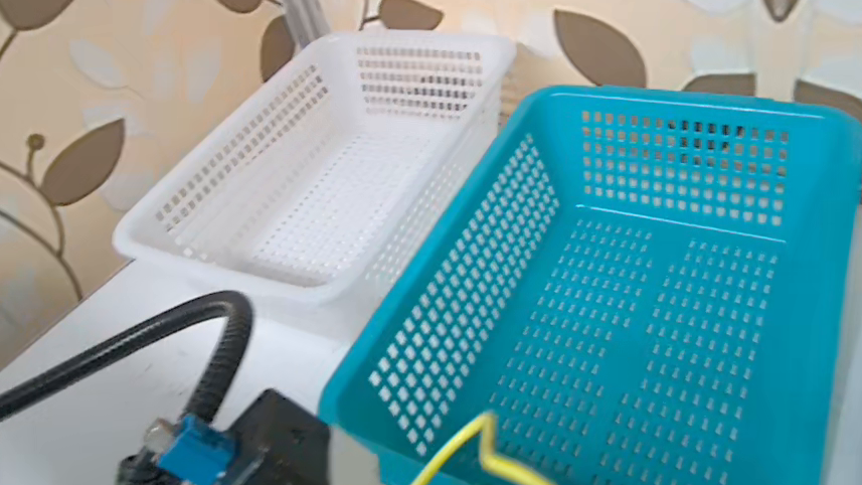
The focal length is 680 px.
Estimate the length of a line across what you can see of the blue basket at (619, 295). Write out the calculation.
Real size ≈ 26.1 cm
Edges: (375, 313), (832, 375)
Apparent size = √((832 − 375)² + (375 − 313)²) = 461 px
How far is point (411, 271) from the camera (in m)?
0.465
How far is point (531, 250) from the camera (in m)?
0.579
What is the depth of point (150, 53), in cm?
77.8
